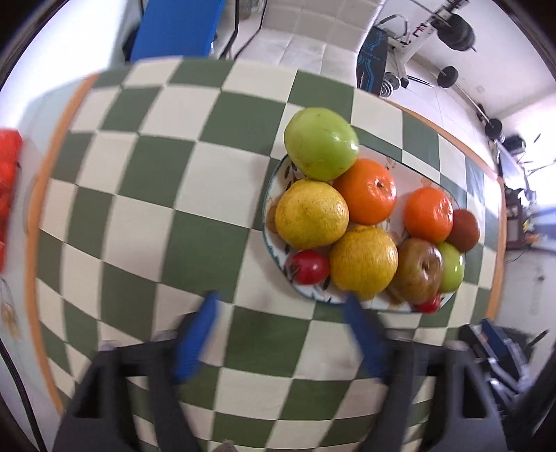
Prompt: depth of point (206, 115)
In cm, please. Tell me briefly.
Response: Measured from the camera, point (206, 115) is 19.9 cm away.

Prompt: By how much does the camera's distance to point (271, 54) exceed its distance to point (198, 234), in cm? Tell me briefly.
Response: The depth gap between point (198, 234) and the farther point (271, 54) is 33.4 cm.

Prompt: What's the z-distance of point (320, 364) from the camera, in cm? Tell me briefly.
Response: In this image, the depth of point (320, 364) is roughly 20.6 cm.

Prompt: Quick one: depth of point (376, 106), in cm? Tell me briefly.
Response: Point (376, 106) sits 23.0 cm from the camera.

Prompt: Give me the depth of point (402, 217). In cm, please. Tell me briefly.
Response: Relative to the camera, point (402, 217) sits at a depth of 21.8 cm.

